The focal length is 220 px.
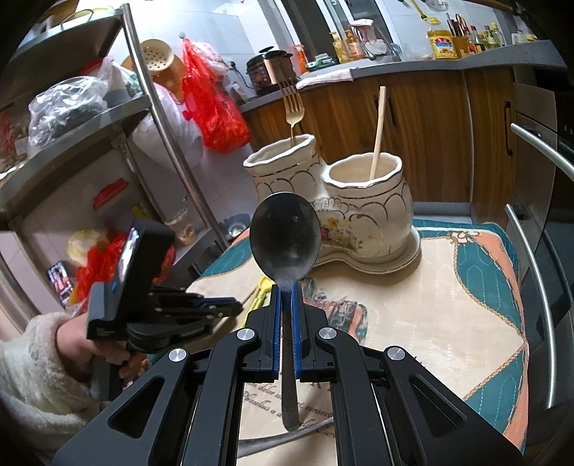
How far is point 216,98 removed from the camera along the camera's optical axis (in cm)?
85.0

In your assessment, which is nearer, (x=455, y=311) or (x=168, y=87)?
(x=455, y=311)

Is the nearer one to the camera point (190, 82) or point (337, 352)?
point (337, 352)

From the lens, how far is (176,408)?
0.150 feet

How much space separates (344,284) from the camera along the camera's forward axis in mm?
243

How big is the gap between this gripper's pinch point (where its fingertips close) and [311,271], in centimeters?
15.1

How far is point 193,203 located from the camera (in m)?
0.583

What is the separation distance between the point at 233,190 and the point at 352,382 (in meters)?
1.187

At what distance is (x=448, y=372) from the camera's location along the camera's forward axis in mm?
118

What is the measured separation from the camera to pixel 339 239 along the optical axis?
0.738ft

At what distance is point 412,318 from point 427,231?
0.443 feet

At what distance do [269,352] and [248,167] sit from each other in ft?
0.599

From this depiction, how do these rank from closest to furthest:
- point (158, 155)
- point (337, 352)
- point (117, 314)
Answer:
point (337, 352) → point (117, 314) → point (158, 155)

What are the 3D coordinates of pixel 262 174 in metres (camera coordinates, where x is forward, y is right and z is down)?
(0.210, -0.024, -0.062)

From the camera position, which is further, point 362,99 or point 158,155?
point 362,99

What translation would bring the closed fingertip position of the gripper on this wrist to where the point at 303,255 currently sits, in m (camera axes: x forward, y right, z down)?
(0.002, 0.009, -0.025)

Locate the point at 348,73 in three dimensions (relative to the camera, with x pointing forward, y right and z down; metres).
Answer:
(0.727, 0.263, -0.698)

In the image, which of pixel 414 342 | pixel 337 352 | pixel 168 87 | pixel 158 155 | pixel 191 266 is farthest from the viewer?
pixel 168 87

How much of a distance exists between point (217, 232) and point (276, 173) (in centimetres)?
47.9

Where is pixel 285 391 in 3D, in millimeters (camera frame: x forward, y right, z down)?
(97, -1, 82)

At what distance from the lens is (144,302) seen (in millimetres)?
152

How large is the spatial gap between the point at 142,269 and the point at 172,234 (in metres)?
0.038

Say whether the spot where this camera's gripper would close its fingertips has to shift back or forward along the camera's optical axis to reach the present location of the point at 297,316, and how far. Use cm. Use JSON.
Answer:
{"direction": "back", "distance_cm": 3.9}

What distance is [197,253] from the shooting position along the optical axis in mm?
587

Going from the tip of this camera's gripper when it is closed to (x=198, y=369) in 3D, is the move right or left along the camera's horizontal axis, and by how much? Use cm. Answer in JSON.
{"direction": "left", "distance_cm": 3.4}

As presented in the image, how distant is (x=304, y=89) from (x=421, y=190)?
2.490ft

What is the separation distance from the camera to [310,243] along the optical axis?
0.135 metres
